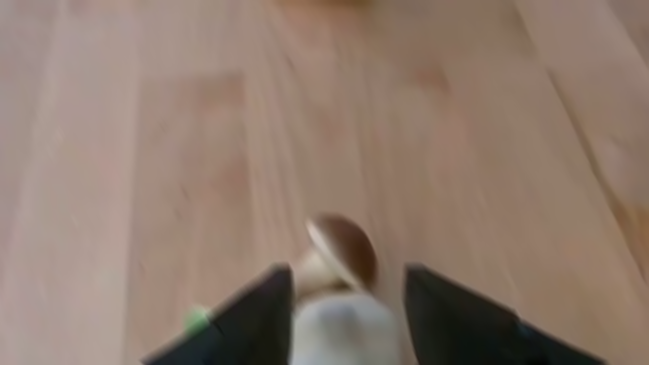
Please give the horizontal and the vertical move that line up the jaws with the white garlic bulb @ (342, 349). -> left by 1 mm, down by 25 mm
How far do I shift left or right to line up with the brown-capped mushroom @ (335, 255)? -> left by 3 mm
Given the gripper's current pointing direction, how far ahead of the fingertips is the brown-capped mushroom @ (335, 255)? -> 27 mm
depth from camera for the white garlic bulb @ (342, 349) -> 128 mm
